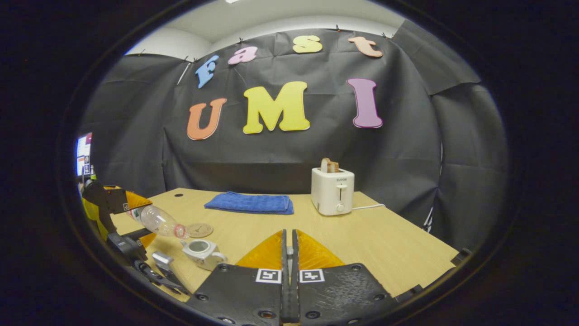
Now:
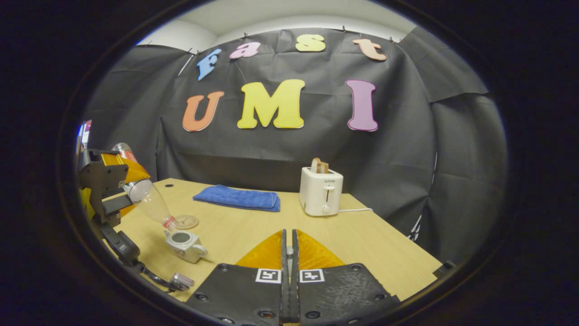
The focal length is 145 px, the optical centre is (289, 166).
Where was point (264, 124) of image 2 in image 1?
[270, 128]
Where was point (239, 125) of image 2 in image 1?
[244, 130]
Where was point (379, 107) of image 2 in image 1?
[382, 104]
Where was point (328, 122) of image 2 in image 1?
[333, 121]
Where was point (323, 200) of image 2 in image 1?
[337, 199]
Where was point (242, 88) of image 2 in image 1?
[245, 93]
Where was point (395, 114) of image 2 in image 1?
[398, 109]
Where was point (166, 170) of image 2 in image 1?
[174, 180]
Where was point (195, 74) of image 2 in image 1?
[194, 82]
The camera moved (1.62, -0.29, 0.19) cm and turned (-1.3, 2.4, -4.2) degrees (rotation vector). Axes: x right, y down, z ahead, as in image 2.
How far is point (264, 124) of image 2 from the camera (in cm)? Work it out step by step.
In image 1: (270, 128)
Lens distortion: too large to triangulate
Depth ≈ 68.0 cm
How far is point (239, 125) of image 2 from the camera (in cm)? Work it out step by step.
In image 1: (244, 130)
Lens distortion: too large to triangulate
Depth ≈ 70.2 cm
